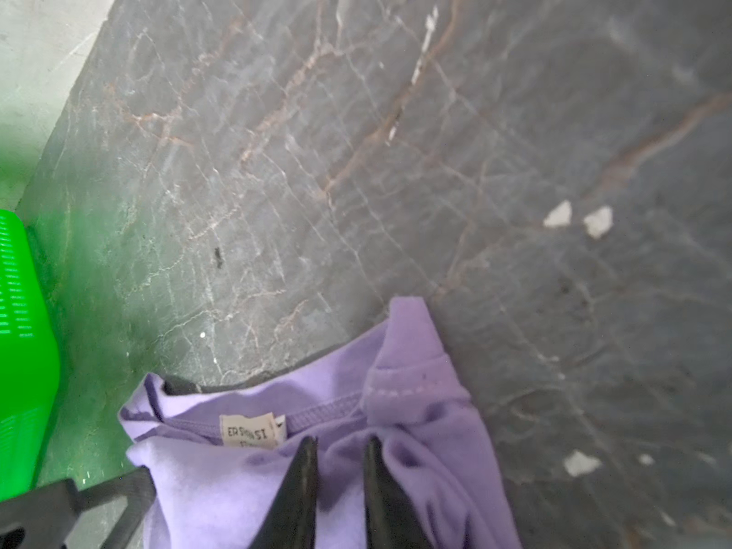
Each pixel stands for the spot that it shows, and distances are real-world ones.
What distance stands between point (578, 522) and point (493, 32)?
4.41 inches

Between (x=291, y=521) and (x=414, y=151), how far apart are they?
9.1cm

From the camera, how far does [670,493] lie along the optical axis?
6.8 cm

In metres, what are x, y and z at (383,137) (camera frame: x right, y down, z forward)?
(0.005, -0.039, 0.095)

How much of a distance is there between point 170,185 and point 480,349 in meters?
0.162

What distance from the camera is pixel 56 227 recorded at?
24.2 centimetres

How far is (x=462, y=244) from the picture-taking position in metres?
0.085

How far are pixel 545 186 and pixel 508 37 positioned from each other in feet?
0.117

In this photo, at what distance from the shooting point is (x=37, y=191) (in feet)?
0.864

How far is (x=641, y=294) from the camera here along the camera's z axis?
0.226ft

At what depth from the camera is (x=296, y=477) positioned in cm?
7.4

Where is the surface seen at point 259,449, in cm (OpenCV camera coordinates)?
(-4.2, 6.4, 11.6)

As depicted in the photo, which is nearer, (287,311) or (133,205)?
(287,311)

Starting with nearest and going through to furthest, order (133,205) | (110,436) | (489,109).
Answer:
(489,109), (133,205), (110,436)

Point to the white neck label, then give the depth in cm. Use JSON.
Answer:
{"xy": [249, 431], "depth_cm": 12.3}

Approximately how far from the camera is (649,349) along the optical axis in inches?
2.71

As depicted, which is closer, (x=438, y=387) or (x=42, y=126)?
(x=438, y=387)

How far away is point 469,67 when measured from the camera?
8.3 centimetres
